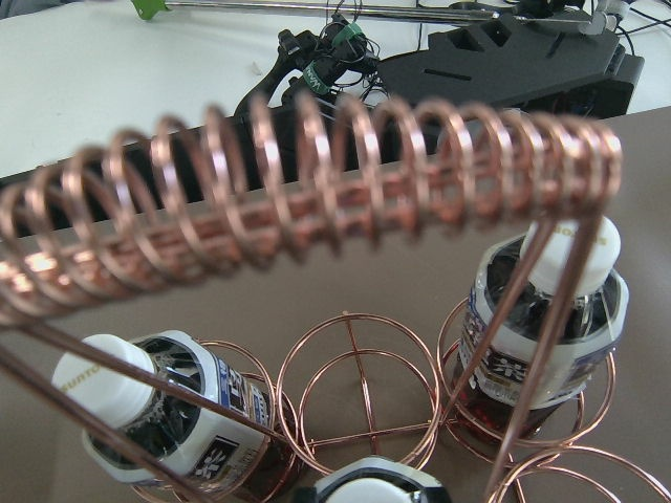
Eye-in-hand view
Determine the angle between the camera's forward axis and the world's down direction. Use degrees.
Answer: approx. 33°
